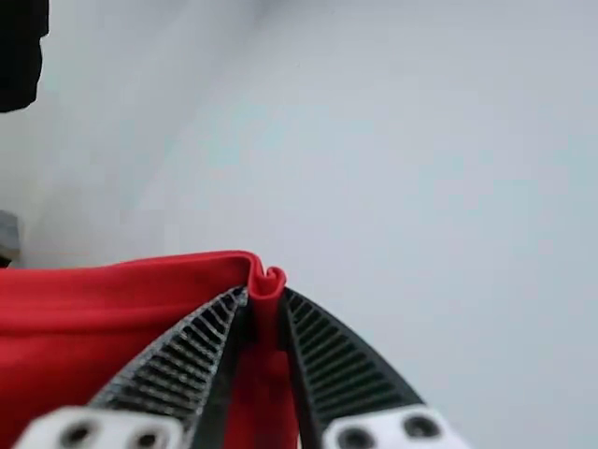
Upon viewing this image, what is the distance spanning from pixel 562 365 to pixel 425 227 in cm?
21.4

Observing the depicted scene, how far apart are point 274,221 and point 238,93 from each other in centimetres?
28.5

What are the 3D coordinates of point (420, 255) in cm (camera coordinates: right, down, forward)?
(16.5, 4.9, 55.6)

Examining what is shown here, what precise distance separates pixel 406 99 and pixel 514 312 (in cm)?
33.8

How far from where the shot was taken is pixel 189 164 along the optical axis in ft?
2.70

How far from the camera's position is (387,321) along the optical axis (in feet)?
1.80

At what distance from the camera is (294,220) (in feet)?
2.20

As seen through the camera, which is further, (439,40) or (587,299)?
(439,40)

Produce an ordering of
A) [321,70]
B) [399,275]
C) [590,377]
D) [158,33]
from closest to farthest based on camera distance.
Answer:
[590,377] < [399,275] < [321,70] < [158,33]

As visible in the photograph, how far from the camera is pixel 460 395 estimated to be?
485 millimetres

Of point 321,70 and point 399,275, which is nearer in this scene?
point 399,275

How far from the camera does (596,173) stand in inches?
19.43

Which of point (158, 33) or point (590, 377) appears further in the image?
point (158, 33)

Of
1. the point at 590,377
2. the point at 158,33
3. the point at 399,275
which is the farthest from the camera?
the point at 158,33

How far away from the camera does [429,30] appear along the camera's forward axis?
67.0cm

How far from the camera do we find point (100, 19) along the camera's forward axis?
3.220 feet

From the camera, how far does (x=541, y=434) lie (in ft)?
1.44

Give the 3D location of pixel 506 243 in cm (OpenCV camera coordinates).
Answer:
(25.7, 3.1, 51.3)

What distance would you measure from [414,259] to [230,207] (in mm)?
336

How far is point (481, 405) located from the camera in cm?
47.2

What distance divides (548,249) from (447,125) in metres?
0.21

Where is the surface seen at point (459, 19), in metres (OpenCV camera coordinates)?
(0.253, -0.304, 0.652)

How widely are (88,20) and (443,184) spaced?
89.7 cm
